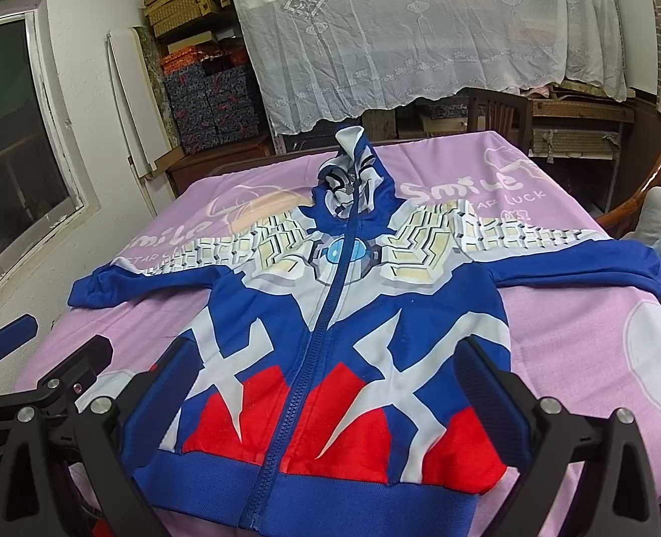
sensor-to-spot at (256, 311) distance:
0.328 meters
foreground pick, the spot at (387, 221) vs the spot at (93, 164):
the spot at (387, 221)
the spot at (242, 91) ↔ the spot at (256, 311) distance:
1.467 meters
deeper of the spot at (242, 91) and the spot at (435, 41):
the spot at (242, 91)
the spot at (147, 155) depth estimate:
1.332 meters
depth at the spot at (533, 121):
1.091 meters
